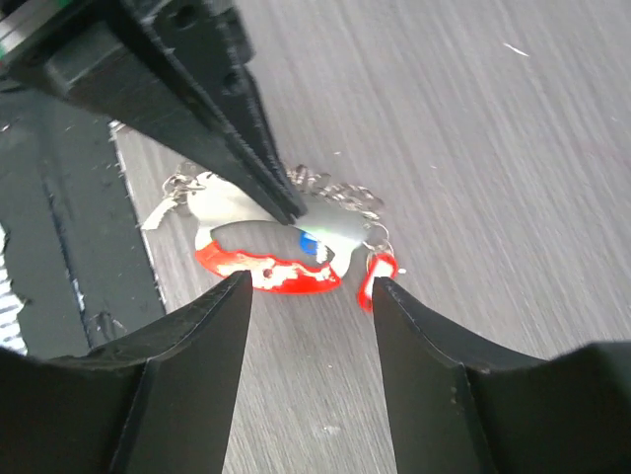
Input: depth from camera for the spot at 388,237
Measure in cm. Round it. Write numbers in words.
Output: thirty-two centimetres
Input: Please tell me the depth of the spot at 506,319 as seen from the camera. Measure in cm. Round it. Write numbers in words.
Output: thirty-two centimetres
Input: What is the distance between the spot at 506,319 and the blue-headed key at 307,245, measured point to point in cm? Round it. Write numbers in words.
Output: eighteen centimetres
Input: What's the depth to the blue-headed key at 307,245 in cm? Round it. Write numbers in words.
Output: thirty-two centimetres
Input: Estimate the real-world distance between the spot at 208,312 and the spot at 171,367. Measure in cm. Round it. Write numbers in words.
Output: three centimetres
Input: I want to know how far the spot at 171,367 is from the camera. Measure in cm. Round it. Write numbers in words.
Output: seven centimetres
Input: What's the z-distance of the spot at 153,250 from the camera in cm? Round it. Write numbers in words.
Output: thirty-one centimetres
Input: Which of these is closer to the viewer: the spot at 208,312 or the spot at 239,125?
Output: the spot at 208,312
